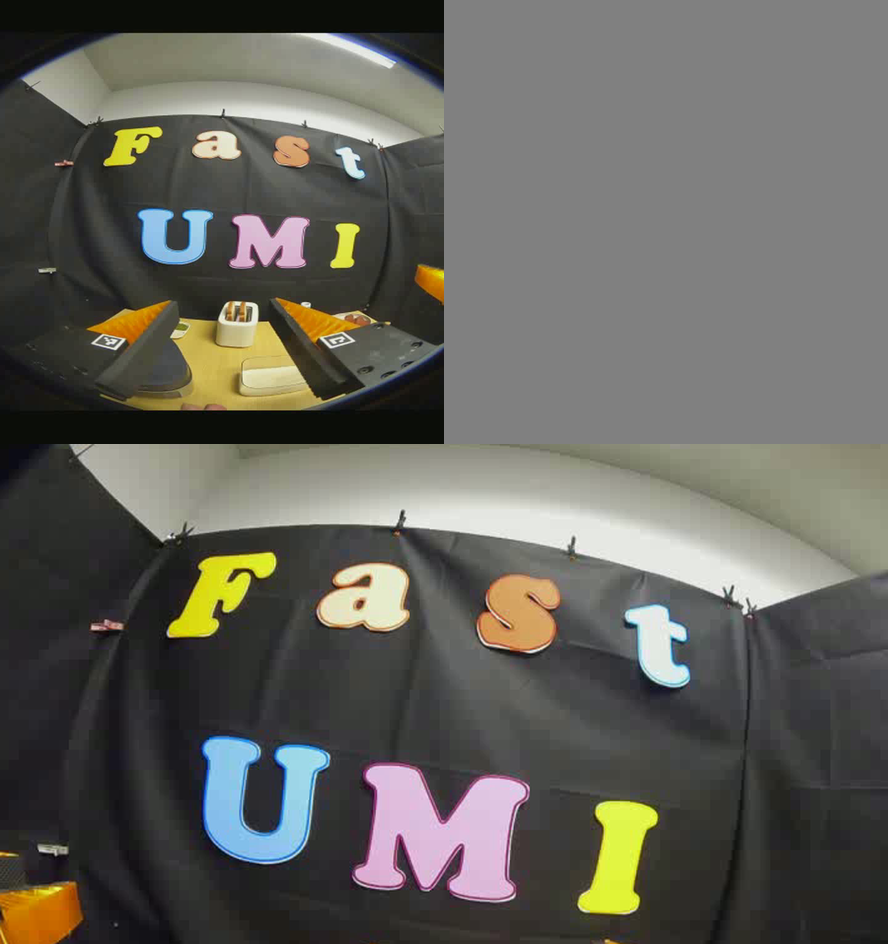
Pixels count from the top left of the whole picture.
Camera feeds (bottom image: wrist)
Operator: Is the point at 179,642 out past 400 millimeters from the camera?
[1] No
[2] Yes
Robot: 2
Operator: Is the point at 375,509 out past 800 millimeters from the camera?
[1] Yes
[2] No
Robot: 1
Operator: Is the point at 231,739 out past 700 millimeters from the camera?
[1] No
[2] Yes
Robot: 2
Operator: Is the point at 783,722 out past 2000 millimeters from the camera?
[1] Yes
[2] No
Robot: 2
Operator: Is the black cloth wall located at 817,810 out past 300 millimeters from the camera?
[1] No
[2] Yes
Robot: 2
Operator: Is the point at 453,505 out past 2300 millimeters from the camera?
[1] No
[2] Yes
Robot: 1
